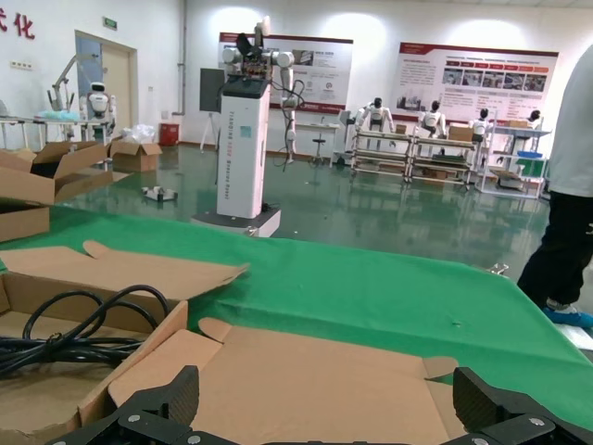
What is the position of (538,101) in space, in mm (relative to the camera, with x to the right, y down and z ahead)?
(4087, -2096, 6106)

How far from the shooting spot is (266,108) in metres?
2.54

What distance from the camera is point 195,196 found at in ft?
13.83

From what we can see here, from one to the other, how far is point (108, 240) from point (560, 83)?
749.3 centimetres

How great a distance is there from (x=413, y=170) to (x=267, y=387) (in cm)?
645.3

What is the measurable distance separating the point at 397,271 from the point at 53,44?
579.1 cm

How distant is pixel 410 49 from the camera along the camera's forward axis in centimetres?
624.2

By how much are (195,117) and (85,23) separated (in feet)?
7.89

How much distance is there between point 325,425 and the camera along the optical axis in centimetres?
31.1

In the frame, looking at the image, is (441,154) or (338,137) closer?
(441,154)

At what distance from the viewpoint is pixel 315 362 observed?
0.41 metres

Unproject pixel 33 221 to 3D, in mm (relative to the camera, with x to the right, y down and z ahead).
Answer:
(-519, -7, 704)

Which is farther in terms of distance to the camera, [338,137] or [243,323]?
[338,137]

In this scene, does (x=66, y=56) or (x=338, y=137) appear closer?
(x=66, y=56)

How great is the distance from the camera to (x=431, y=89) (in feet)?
20.82

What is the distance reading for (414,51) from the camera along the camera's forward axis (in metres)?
6.24

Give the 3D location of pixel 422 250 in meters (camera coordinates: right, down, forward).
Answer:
(1.108, 0.232, 3.231)

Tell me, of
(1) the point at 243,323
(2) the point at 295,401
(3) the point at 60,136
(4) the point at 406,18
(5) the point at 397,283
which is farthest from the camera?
(4) the point at 406,18

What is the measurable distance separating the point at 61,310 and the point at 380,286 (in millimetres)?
476

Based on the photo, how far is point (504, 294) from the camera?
64.8 cm

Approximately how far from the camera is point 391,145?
6481 millimetres

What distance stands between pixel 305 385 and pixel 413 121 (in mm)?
6811

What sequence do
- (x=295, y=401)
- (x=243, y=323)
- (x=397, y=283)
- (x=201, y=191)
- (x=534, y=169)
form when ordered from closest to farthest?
(x=295, y=401)
(x=243, y=323)
(x=397, y=283)
(x=201, y=191)
(x=534, y=169)
